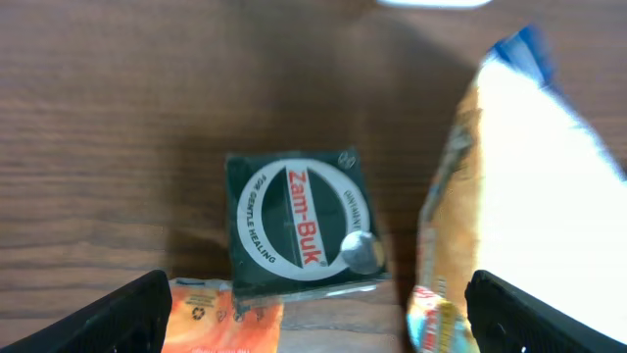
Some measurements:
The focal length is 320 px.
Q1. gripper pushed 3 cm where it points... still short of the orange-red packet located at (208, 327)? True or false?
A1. False.

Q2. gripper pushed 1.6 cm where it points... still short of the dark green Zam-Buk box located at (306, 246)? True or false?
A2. True.

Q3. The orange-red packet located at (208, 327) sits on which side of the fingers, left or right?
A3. Left.

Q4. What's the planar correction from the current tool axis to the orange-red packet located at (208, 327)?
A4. Left by 4.1 cm / down by 3.3 cm.

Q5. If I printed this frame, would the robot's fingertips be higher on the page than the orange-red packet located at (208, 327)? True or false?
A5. True.

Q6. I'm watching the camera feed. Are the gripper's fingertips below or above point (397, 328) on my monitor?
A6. Above.

